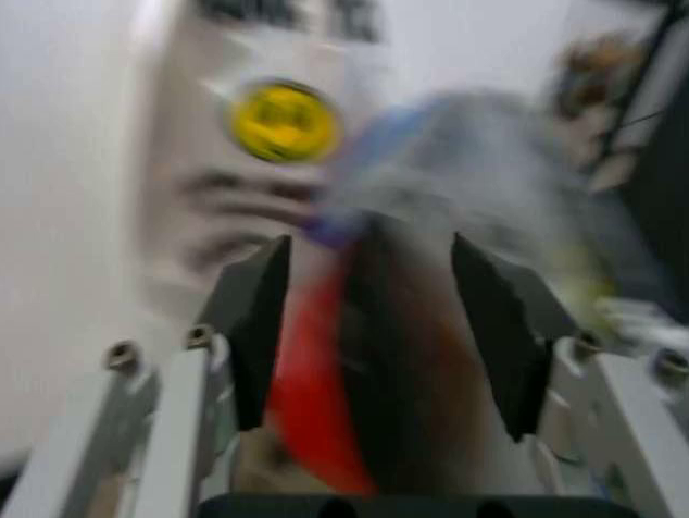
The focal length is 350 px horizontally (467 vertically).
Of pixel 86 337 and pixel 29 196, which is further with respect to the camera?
pixel 86 337

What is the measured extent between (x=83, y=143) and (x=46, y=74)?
4.7 cm

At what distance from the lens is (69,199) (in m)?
0.331

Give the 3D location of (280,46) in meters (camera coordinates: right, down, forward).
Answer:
(-0.063, -0.159, 0.351)

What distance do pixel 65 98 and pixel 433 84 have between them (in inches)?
17.07

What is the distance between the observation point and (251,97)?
1.190 feet

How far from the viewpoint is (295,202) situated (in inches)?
16.37

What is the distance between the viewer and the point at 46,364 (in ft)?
1.273

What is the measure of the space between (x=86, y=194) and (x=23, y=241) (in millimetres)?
63

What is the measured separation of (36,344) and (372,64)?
0.451 meters

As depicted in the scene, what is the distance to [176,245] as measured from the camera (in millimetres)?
396

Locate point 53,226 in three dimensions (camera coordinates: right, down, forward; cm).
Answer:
(-28.0, -2.3, 33.4)

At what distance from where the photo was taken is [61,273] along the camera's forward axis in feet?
1.165

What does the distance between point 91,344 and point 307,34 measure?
1.176 feet

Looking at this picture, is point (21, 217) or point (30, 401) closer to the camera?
point (21, 217)

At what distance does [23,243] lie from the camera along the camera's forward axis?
32.6cm

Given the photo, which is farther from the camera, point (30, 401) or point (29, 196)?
point (30, 401)

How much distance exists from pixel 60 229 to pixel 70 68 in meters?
0.118

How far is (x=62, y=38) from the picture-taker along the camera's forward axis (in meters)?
0.280

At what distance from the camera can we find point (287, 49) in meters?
0.353

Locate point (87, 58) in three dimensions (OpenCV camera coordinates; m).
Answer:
(-0.216, -0.127, 0.293)
